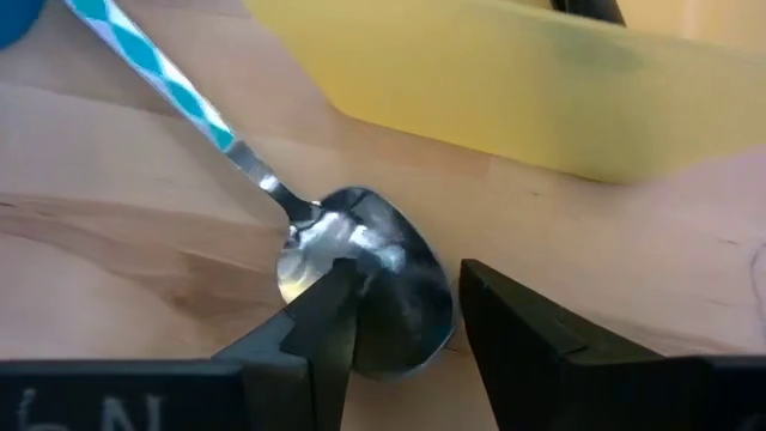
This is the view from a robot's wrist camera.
Horizontally, the handle at (187, 95) is offset from the gripper to the left.
Pointing the TCP at the yellow bin at (605, 102) means moving it in the image up.
To aim the arm at the spoon at (352, 226), jog it 1.8 cm to the left and 1.4 cm up.
Relative to the end effector, the yellow bin at (605, 102) falls on the right.
Depth-wise, along the approach, the handle at (187, 95) lies in front of the fingers by 5.2 cm.
Measured in the wrist cam image, the handle at (187, 95)'s vertical distance from the end effector's aim line is 4.6 cm up.
